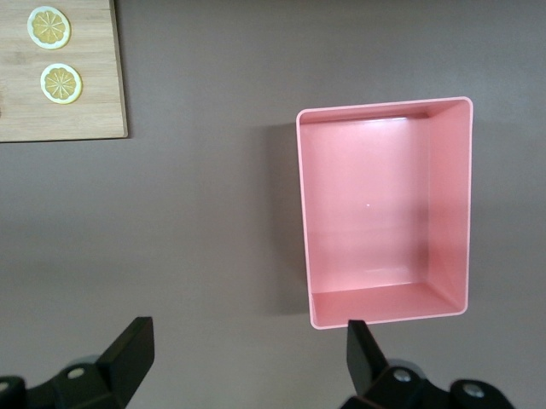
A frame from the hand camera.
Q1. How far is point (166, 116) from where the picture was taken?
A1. Roughly 526 millimeters from the viewpoint.

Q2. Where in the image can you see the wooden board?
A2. (84, 84)

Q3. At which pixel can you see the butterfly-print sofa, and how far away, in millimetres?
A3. I'd need a view that shows the butterfly-print sofa, and this one doesn't.

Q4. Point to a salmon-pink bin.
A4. (385, 214)

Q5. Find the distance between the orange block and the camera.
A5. I can't see the orange block here.

